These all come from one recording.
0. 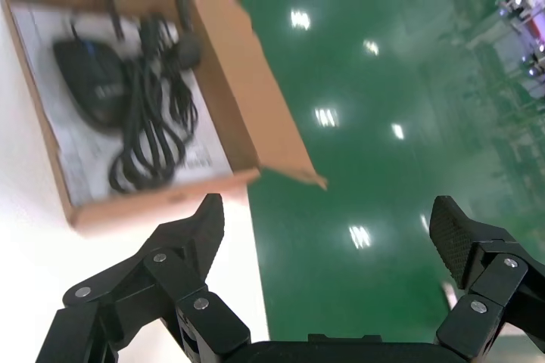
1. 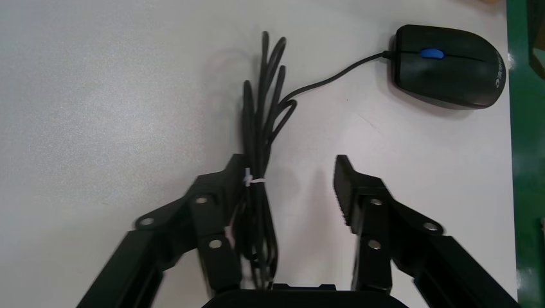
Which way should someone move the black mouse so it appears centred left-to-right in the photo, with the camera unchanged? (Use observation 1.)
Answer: left
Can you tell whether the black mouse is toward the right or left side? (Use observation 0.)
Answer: left
